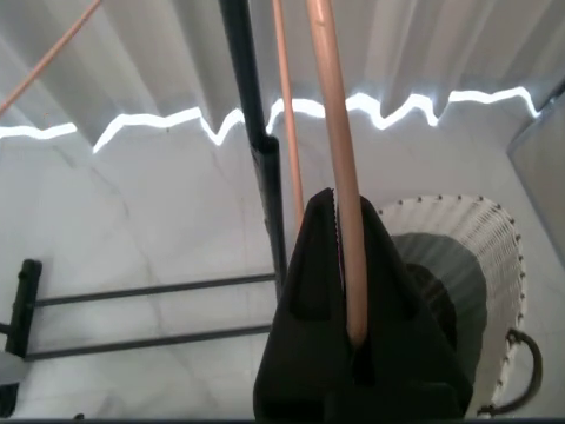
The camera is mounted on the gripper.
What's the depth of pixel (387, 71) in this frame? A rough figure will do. About 1173mm
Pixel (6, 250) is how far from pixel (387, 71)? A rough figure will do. About 1294mm
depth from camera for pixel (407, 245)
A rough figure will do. About 833mm
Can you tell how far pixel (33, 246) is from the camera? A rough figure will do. About 1178mm
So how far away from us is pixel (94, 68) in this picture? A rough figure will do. About 1145mm
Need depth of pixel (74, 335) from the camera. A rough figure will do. About 1058mm
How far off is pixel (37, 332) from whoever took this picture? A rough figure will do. About 1066mm
